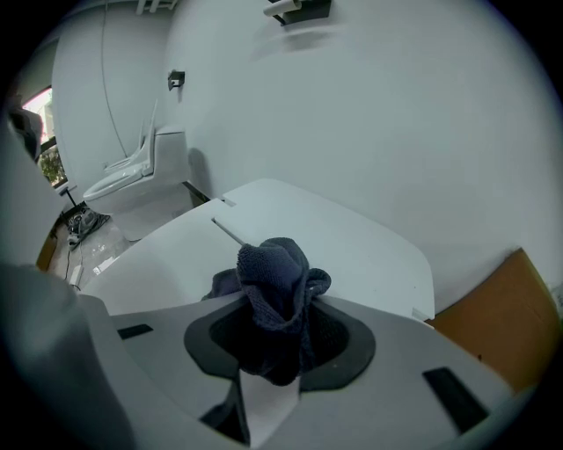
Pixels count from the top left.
<question>which is nearer, the spot at (392, 153) or the spot at (190, 297)
Return JSON.</question>
<answer>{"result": "spot at (190, 297)"}</answer>
<question>how far is it the bunched cloth at (273, 272) to the spot at (198, 221)
Report lengths in inches. Return JSON.</question>
<answer>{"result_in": 6.2}</answer>
<question>Distance of the bunched cloth at (273, 272) from the lens, in inches? Return JSON.</question>
<answer>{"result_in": 3.3}</answer>
<question>The spot at (312, 229) or the spot at (331, 163): which one is farther away from the camera? Return JSON.</question>
<answer>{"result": "spot at (331, 163)"}</answer>
<question>3.3 inches — is the spot at (246, 225) closer than that to the camera? Return JSON.</question>
<answer>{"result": false}</answer>
